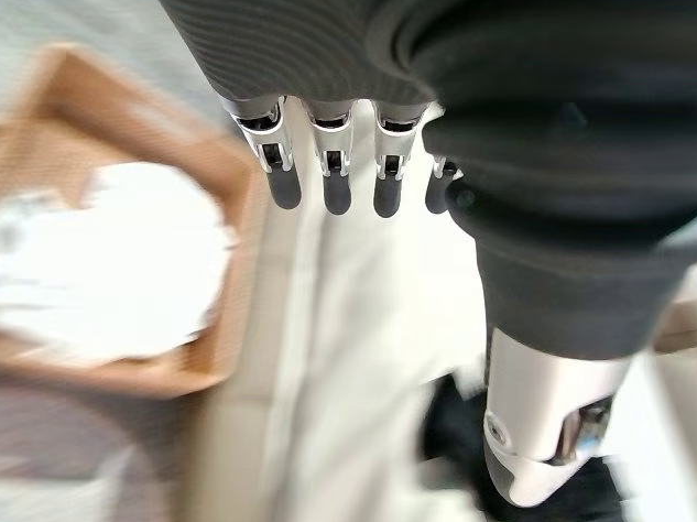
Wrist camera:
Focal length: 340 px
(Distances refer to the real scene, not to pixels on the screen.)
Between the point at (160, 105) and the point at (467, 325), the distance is fifty-two centimetres.
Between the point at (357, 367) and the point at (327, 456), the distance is ten centimetres.
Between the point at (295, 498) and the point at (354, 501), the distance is six centimetres.
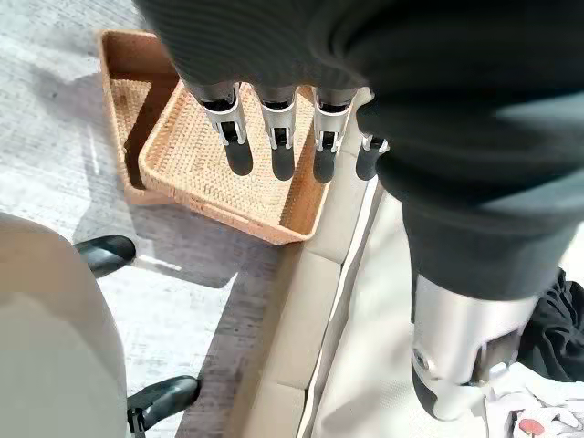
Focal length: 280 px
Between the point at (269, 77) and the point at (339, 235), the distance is thirty-nine centimetres.
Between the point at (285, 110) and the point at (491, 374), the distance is fourteen centimetres.
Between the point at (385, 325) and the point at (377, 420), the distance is eleven centimetres.
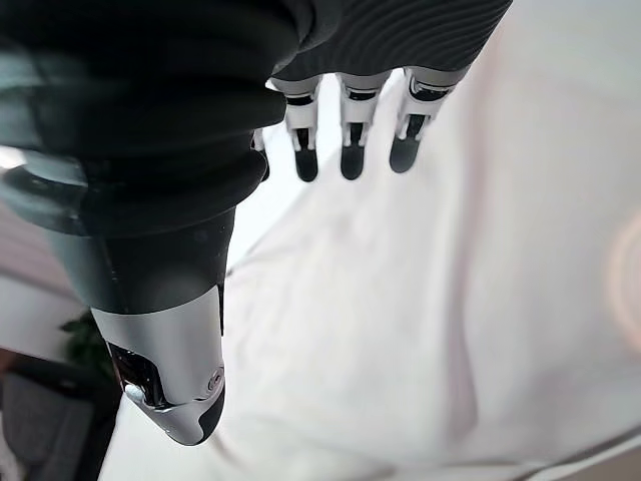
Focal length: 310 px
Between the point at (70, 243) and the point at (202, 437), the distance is eight centimetres.
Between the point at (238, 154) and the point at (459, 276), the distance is twenty-eight centimetres.
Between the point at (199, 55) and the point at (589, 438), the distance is forty centimetres.
